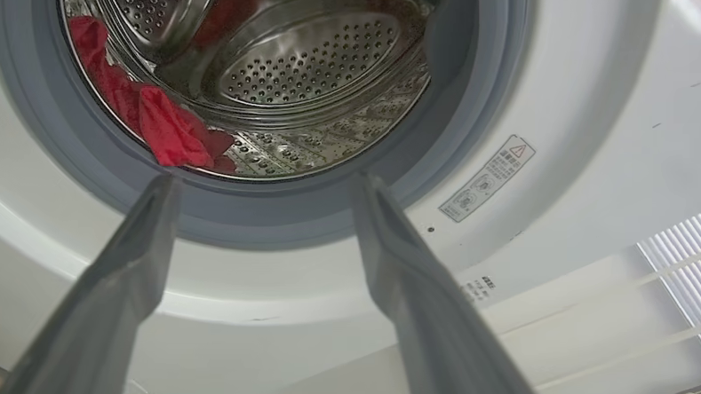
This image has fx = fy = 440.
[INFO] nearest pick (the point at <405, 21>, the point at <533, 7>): point at <533, 7>
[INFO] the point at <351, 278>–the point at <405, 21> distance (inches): 16.7
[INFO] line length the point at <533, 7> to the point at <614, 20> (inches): 2.0
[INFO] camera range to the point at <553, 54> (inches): 11.7
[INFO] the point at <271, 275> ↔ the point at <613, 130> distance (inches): 11.3
